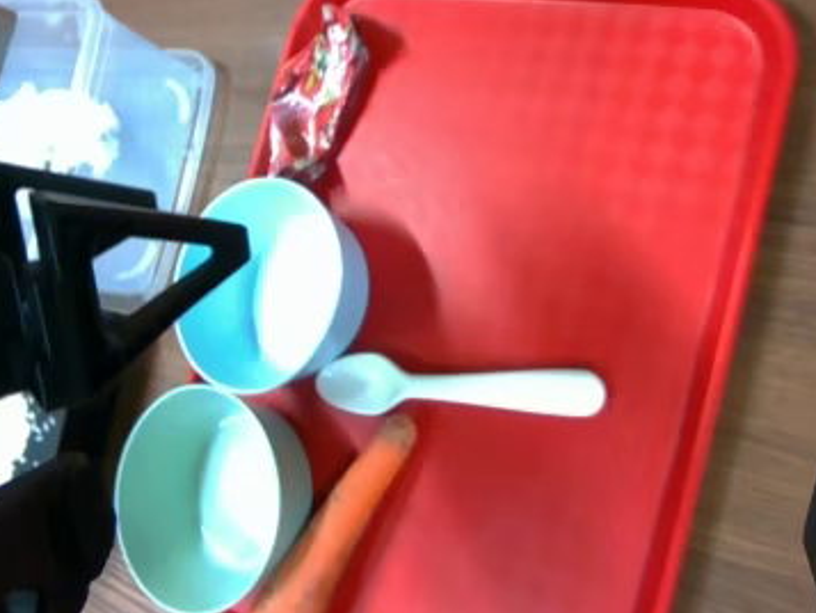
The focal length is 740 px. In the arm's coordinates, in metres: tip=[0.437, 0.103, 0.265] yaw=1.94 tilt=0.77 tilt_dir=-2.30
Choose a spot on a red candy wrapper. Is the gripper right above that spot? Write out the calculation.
Red candy wrapper: at (318, 74)
Where the gripper would land: (693, 430)
Error right in the image ≈ -0.210 m
Error up in the image ≈ 0.210 m
Image right, in the arm's axes = (cos(yaw), sin(yaw)) = (cos(1.94), sin(1.94)) = (-0.361, 0.933)
Image up, in the arm's axes = (-sin(yaw), cos(yaw)) = (-0.933, -0.361)
Move = error right · image right + error up · image up = -0.210 · (-0.361, 0.933) + 0.210 · (-0.933, -0.361) = (-0.120, -0.272) m
New position = tip + move = (0.437, 0.103) + (-0.120, -0.272) = (0.317, -0.169) m
Length of the move = √((-0.120)² + (-0.272)²) = 0.297 m
Lined up (within 0.02 m)? 0.297 ≥ 0.02, so no
